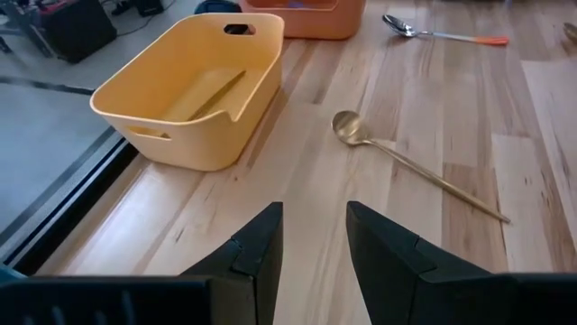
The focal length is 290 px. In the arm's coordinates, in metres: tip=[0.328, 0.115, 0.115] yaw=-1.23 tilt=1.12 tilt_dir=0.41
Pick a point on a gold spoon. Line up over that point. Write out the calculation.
Gold spoon: pixel (410, 162)
Where the gripper would land: (330, 320)
Offset right in the picture ≈ 0.088 m
Offset up in the picture ≈ 0.133 m
Picture right, in the arm's axes = (cos(yaw), sin(yaw)) = (cos(-1.23), sin(-1.23)) = (0.334, -0.942)
Picture up, in the arm's axes = (-sin(yaw), cos(yaw)) = (0.942, 0.334)
Move = offset right × picture right + offset up × picture up = 0.088 × (0.334, -0.942) + 0.133 × (0.942, 0.334) = (0.155, -0.038) m
Target = tip + move = (0.328, 0.115) + (0.155, -0.038) = (0.483, 0.077) m
Length of the move = √(0.155² + (-0.038)²) = 0.160 m
Lined up to begin with (within 0.02 m)? 0.160 ≥ 0.02, so no
